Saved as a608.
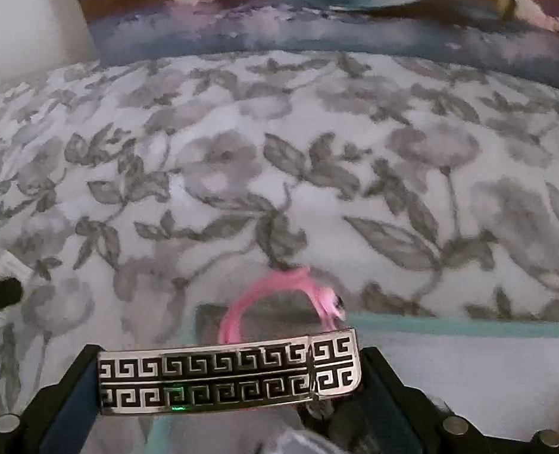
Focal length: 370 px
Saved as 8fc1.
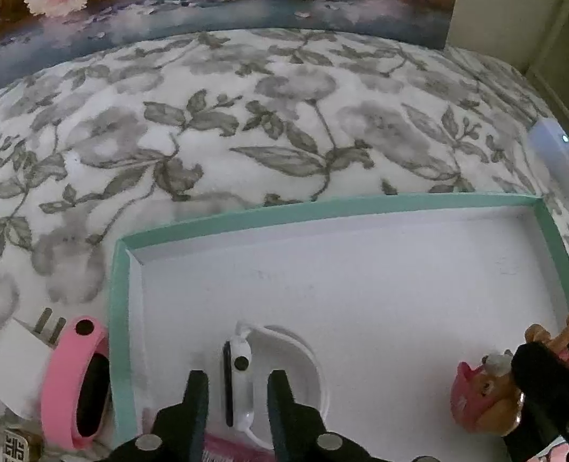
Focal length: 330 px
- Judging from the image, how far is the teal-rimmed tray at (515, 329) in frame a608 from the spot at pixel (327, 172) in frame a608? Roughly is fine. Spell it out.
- six inches
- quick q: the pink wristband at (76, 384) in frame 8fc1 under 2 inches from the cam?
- no
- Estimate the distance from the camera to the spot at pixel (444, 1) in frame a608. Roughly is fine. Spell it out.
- ten inches
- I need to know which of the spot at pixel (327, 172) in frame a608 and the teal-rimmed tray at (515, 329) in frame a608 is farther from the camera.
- the spot at pixel (327, 172) in frame a608
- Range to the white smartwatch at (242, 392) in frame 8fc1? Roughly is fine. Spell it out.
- four inches
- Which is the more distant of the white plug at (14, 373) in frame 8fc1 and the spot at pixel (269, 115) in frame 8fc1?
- the spot at pixel (269, 115) in frame 8fc1
